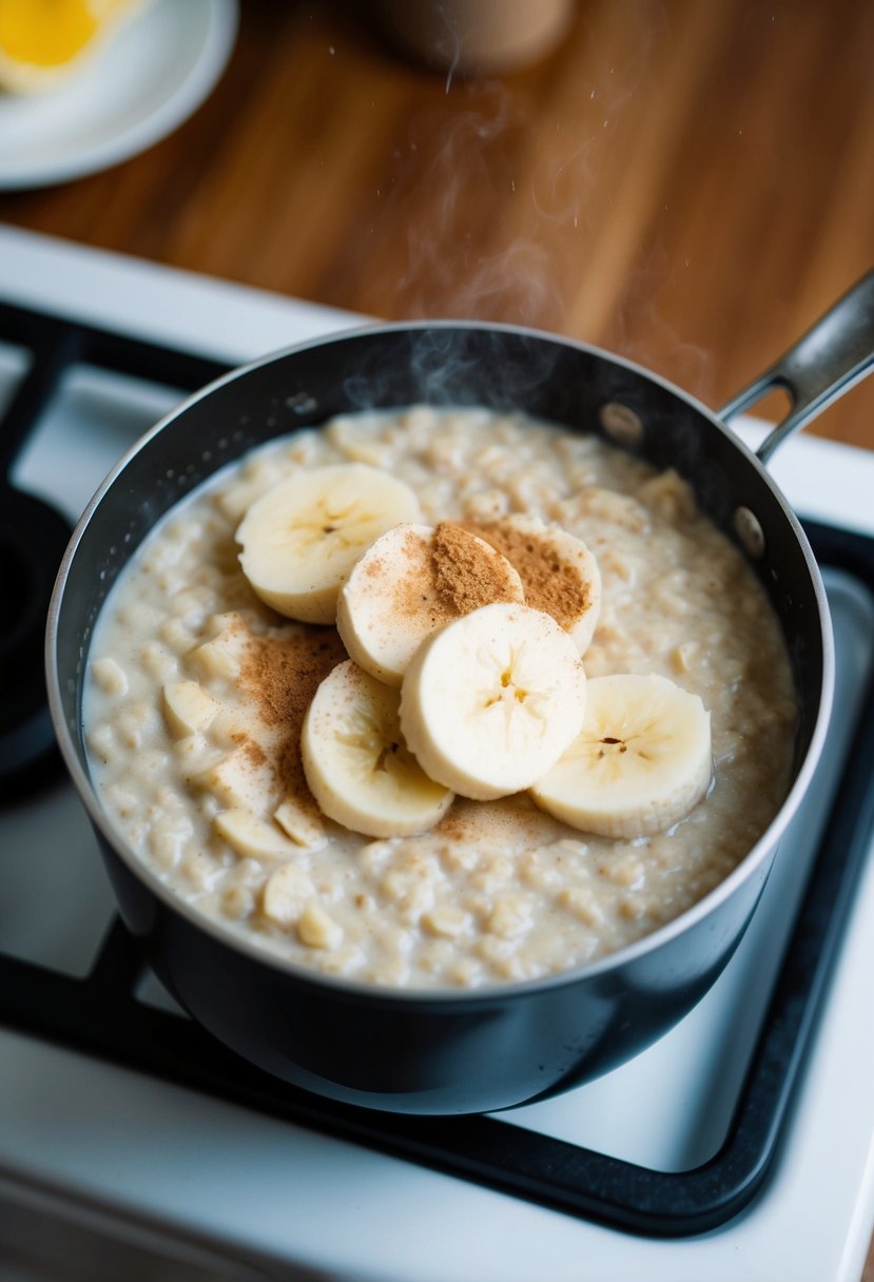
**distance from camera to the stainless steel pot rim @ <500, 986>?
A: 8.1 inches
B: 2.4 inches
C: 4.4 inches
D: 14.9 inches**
D

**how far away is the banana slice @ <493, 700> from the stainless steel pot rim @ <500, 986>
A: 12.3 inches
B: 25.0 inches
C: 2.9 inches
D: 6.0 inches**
C

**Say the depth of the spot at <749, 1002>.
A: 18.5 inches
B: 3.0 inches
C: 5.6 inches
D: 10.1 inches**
A

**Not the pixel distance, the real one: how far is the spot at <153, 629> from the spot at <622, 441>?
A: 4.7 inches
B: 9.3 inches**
A

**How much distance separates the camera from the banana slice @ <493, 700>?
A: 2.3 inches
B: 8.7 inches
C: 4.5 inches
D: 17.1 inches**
D

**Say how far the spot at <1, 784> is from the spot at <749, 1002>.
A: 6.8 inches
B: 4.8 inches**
A

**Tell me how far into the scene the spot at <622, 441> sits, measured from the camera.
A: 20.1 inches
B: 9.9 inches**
A

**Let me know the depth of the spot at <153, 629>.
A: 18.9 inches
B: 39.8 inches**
A

